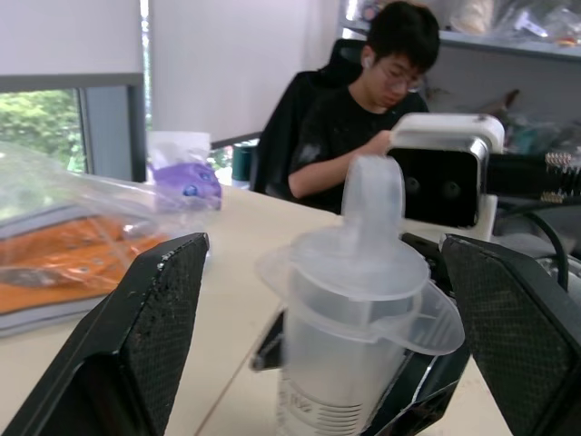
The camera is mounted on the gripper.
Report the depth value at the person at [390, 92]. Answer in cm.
97.6 cm
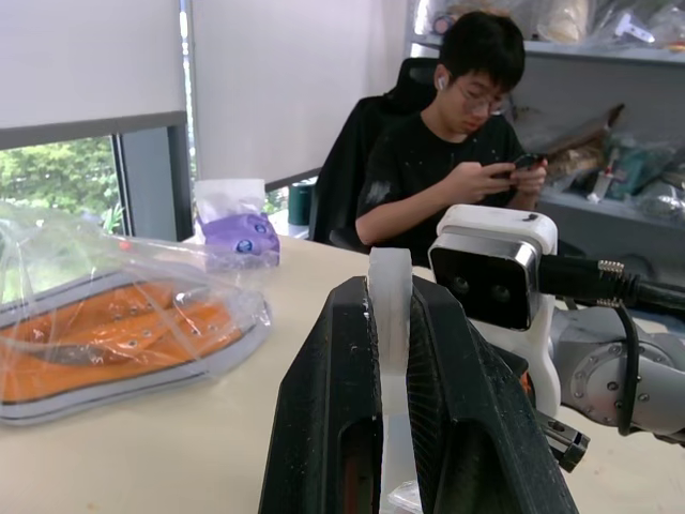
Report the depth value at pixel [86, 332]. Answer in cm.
38.3 cm
